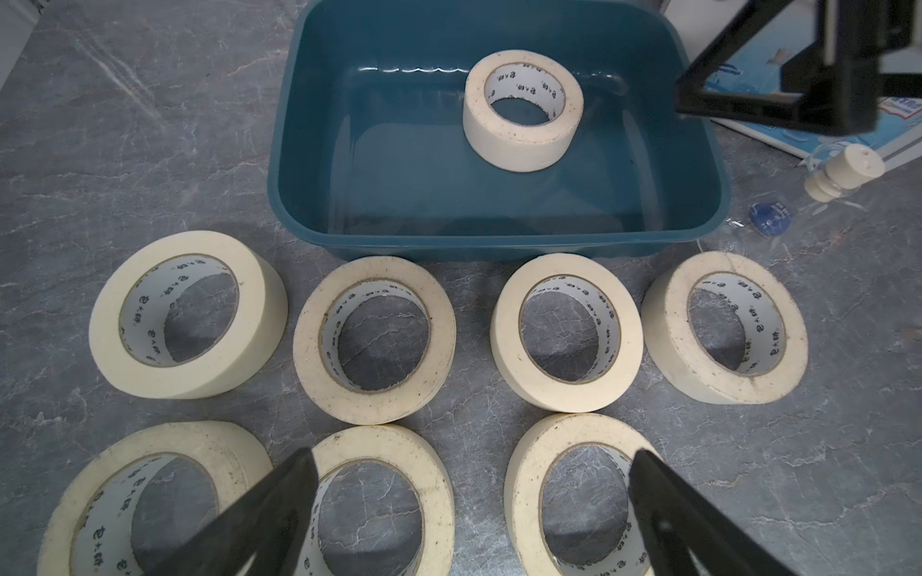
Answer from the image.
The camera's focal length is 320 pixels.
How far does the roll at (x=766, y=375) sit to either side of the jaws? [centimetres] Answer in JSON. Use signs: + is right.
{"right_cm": 22.5}
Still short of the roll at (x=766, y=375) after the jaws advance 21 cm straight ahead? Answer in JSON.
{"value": false}
